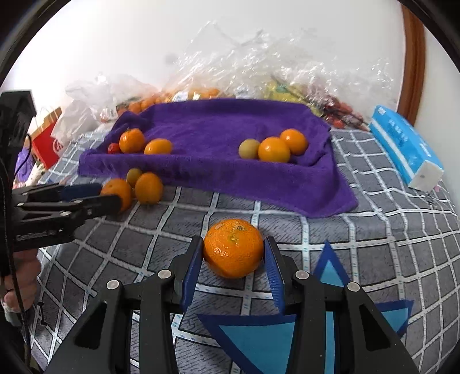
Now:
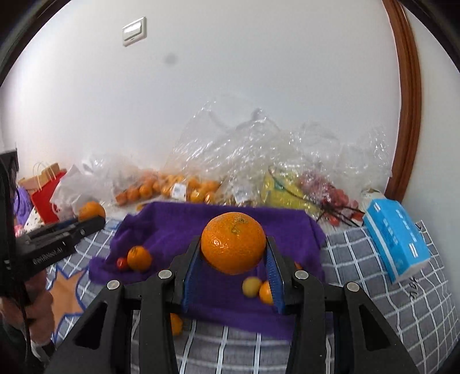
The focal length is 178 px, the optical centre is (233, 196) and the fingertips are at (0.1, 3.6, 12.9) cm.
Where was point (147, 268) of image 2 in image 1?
[140, 149]
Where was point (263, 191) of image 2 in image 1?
[265, 91]
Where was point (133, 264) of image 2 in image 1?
[125, 147]
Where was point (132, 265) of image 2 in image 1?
[123, 149]
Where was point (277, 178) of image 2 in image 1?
[280, 81]
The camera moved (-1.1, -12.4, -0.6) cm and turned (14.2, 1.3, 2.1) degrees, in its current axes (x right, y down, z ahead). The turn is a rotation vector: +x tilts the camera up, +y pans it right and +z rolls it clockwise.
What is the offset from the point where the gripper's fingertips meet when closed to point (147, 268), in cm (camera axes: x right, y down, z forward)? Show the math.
Match in image 1: (140, 149)
Lens distortion: too large to triangulate
Depth by eye: about 25.1 cm
Right of the camera: about -14.1 cm
Down from the camera: about 11.9 cm
Offset = (right, down, depth) - fingertips = (-14.1, 11.9, 25.1) - (0.1, 3.6, 12.9) = (-14.2, 8.3, 12.2) cm
Between the fingers? no
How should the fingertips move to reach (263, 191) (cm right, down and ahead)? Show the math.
Match in image 1: (265, 91)
Lens distortion: too large to triangulate
Depth by eye: about 37.0 cm
Right of the camera = (x - centre x) * depth / focal length = (263 - 233) * 37.0 / 178 = 6.2 cm
Down from the camera = (y - centre y) * depth / focal length = (191 - 196) * 37.0 / 178 = -1.0 cm
Offset = (right, down, depth) - fingertips = (6.2, -1.0, 37.0) - (0.1, 3.6, 12.9) = (6.1, -4.6, 24.1) cm
Between the fingers? no
